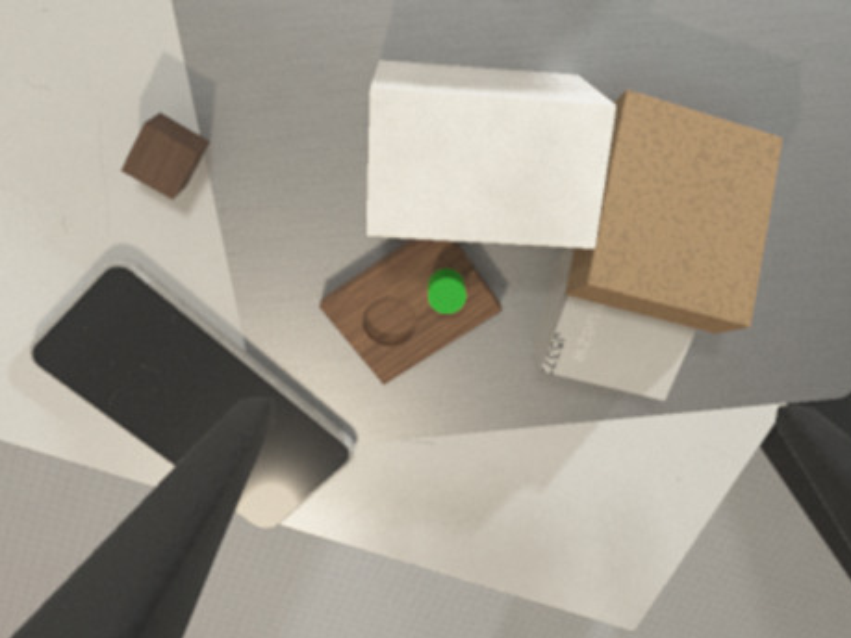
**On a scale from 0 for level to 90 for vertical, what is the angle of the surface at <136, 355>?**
about 0°

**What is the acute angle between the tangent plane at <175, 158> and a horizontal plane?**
about 0°

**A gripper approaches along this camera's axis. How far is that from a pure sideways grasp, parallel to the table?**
about 66°

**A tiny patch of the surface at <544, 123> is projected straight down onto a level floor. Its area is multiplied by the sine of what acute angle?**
about 90°

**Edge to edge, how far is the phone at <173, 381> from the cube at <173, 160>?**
about 46 mm

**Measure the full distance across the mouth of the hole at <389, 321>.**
about 27 mm

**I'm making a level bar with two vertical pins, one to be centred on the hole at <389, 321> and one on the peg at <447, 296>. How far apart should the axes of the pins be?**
about 34 mm

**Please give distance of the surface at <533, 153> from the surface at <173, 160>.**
about 159 mm

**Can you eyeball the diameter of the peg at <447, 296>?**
about 18 mm

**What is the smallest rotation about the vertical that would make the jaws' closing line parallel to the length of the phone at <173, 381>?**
about 46°

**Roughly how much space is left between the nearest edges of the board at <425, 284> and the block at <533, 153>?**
about 16 mm

